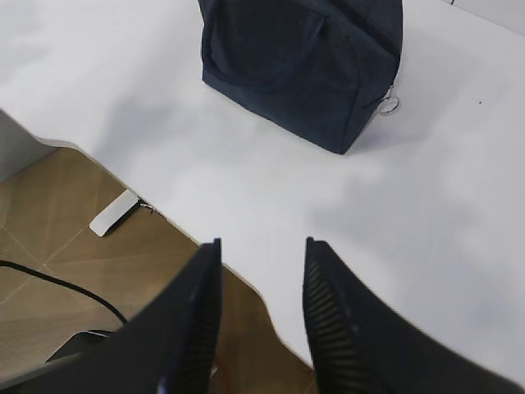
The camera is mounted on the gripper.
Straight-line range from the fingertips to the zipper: 37cm.
